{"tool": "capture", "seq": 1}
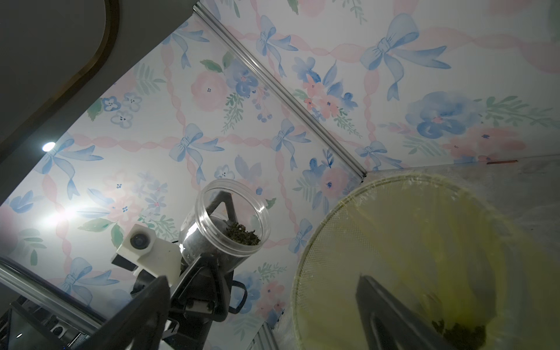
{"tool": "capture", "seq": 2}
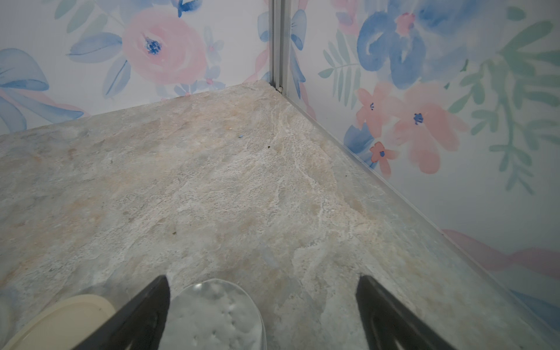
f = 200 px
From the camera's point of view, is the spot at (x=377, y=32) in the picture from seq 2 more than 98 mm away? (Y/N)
Y

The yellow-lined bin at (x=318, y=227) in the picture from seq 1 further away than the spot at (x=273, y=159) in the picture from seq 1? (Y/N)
N

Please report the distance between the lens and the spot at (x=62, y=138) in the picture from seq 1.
The range from the camera to the spot at (x=62, y=138) in the picture from seq 1 is 597 mm.

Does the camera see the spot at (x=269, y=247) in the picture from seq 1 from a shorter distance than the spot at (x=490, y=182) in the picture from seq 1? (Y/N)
N

